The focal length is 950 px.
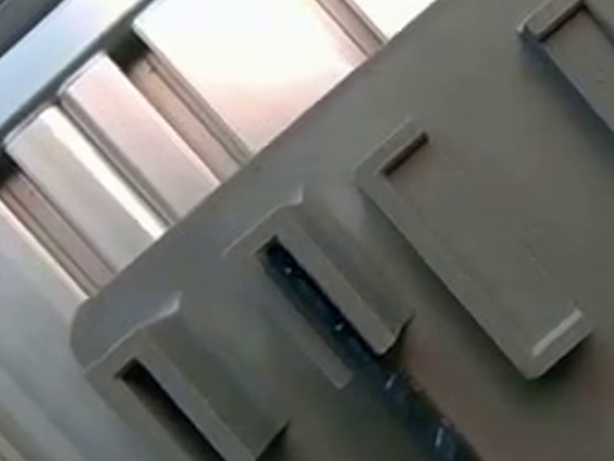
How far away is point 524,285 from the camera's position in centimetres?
19.4

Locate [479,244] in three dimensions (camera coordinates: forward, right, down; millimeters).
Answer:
(196, 36, 3)

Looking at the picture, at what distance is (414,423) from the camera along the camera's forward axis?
0.673 ft

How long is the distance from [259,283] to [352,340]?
21 millimetres

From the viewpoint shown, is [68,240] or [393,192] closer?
[393,192]

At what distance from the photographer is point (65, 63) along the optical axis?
0.224 m

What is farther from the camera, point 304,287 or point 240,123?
point 240,123

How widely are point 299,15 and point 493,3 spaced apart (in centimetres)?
4.4

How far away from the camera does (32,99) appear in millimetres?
226

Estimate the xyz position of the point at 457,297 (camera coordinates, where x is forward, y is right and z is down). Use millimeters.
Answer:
(205, 33, 15)

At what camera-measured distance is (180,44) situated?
22.0 cm

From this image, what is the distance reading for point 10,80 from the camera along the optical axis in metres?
0.227

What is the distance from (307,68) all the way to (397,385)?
0.074 m

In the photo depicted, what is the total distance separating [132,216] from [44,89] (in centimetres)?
3.5

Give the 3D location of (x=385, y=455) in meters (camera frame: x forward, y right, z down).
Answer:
(0.210, 0.018, 0.049)

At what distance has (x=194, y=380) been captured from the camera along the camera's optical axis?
194mm

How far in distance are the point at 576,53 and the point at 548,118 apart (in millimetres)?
16

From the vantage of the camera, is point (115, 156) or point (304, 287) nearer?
point (304, 287)

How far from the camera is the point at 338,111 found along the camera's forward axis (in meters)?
0.209

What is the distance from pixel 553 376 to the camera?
0.666ft

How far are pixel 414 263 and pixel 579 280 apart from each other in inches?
1.43
